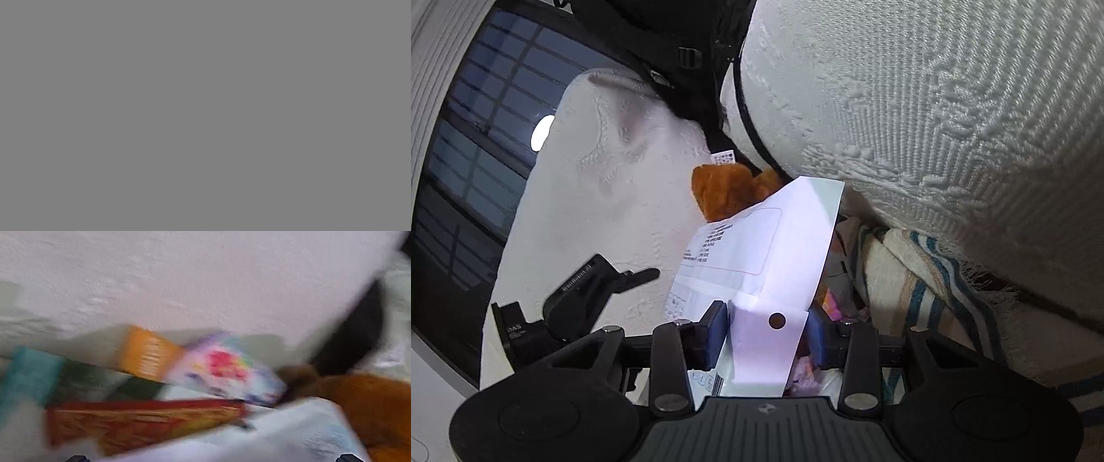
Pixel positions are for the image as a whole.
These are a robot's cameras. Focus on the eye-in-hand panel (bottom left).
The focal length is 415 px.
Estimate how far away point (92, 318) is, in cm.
25.2
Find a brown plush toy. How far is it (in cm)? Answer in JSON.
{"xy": [403, 419], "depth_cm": 22.5}
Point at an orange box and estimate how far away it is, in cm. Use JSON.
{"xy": [147, 353], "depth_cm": 25.5}
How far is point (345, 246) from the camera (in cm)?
28.4
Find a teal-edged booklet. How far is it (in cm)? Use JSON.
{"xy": [22, 392], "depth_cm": 21.1}
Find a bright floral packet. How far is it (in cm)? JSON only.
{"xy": [227, 370], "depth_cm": 25.8}
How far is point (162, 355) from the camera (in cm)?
25.8
